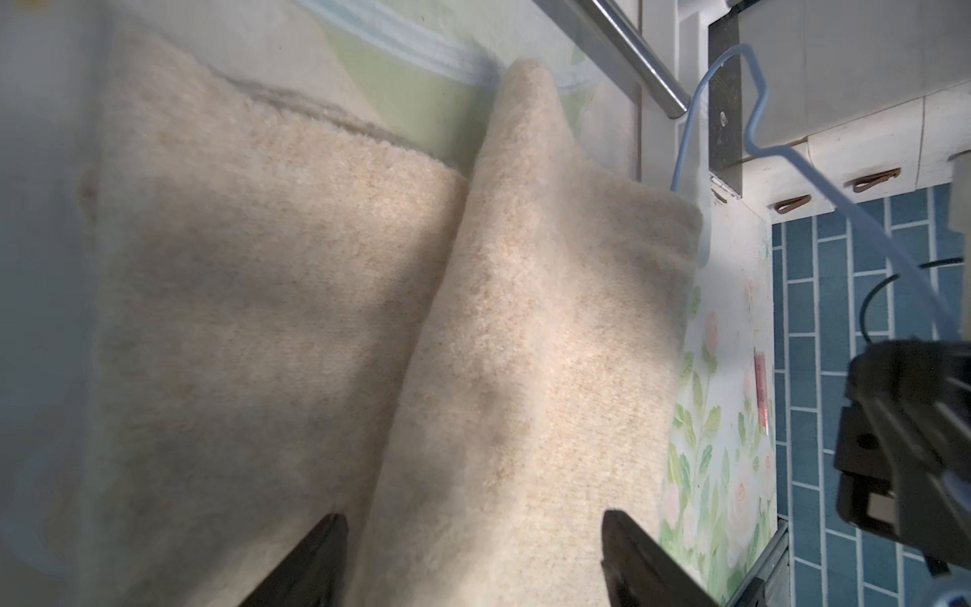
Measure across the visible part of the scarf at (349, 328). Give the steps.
Actual span ≈ 23.3 cm
Edges: (98, 313), (680, 348)
Apparent span = √((680 − 98)² + (348 − 313)²) = 583 px
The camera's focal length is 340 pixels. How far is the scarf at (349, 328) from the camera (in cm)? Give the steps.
Depth = focal length × actual span / apparent span = 340 × 23.3 / 583 = 13.6 cm
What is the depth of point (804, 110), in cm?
37.4
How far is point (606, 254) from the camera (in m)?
0.17
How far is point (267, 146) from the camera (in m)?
0.11
